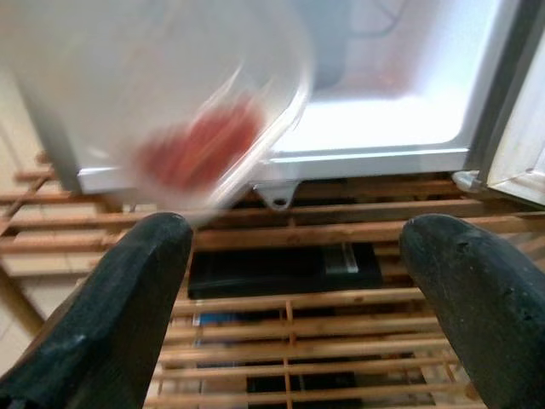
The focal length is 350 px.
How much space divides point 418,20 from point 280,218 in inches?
11.37

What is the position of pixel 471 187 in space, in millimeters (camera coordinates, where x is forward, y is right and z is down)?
(322, 187, -13)

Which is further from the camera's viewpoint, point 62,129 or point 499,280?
point 62,129

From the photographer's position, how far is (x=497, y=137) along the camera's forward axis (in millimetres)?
284

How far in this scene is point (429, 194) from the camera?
0.358m

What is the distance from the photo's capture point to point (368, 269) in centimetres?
46.2

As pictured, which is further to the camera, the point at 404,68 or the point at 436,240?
the point at 404,68

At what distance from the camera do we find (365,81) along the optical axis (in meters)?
0.478

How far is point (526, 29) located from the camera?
0.828ft

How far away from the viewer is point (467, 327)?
7.7 centimetres

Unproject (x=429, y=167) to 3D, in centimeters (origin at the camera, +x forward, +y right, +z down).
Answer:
(34.1, 15.6, -3.3)

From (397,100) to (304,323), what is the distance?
300 millimetres

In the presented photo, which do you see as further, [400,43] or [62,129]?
[400,43]

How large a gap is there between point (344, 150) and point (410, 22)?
0.697ft

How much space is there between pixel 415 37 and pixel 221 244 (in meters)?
0.333

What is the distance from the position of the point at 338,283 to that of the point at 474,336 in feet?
1.306

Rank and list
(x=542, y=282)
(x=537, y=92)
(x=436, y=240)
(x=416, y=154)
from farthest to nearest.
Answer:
(x=416, y=154), (x=537, y=92), (x=436, y=240), (x=542, y=282)

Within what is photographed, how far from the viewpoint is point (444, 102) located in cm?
35.1

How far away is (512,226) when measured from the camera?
0.297 m

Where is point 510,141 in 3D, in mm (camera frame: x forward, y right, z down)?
(272, 190, -48)

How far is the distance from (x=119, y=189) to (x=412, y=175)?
29.9 cm

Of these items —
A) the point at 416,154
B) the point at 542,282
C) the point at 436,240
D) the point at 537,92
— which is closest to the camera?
the point at 542,282

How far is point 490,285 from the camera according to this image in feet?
0.217
